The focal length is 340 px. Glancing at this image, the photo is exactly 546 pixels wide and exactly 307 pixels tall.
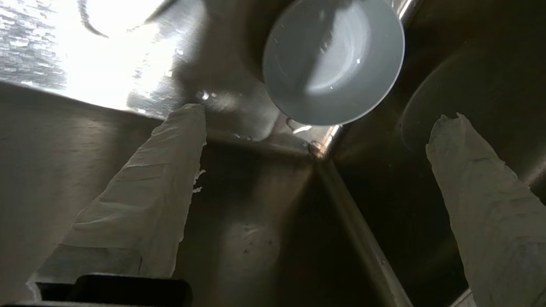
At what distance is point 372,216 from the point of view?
12.29 inches

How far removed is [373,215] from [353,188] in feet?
0.116

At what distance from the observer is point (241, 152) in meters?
0.349

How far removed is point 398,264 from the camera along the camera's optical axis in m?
0.283

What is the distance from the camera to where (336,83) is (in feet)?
1.100

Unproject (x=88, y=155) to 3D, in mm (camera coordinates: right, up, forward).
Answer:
(-149, -2, 277)

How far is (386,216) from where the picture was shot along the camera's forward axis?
0.995 feet

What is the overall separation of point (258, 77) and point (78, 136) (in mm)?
163

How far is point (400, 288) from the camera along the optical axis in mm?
276

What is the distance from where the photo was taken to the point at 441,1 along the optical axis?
0.939 ft

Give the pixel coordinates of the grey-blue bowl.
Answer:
[333, 53]

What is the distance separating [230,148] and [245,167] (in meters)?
0.025

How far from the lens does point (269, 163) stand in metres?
0.353

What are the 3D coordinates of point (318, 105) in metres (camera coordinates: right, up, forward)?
(0.044, 0.047, 0.327)

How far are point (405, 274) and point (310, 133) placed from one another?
16.7cm
